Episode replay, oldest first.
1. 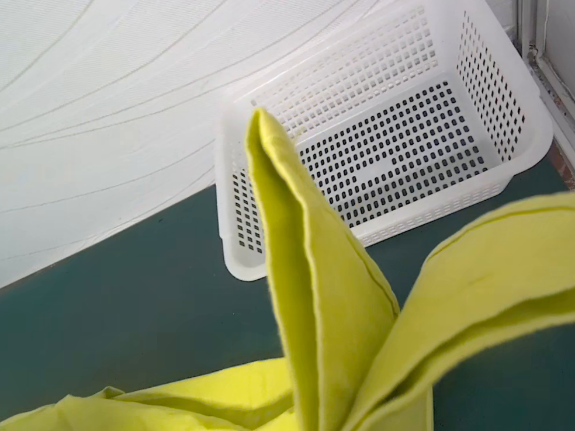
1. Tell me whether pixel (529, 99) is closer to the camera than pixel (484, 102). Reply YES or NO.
YES
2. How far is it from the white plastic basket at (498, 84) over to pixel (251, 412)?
43.2 centimetres
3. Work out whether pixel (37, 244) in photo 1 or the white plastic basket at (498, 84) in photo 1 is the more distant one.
pixel (37, 244) in photo 1
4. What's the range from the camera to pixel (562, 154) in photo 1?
42.8 centimetres
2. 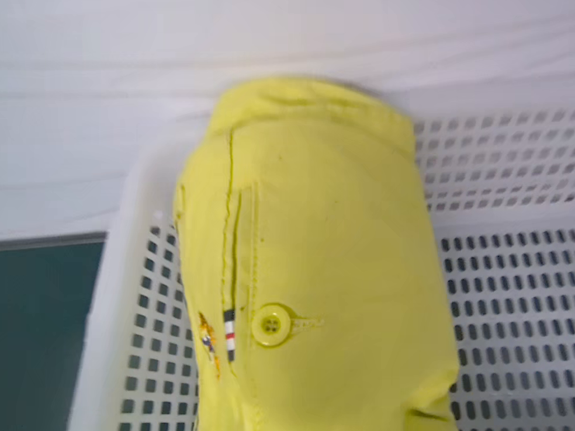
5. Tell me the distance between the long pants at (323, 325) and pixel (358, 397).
2.9 centimetres
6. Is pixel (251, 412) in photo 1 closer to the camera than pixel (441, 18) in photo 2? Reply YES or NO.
NO
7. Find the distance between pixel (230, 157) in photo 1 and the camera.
52.7 centimetres
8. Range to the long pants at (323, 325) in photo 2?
15.4 centimetres
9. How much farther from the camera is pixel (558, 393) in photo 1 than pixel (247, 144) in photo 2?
14.6 centimetres
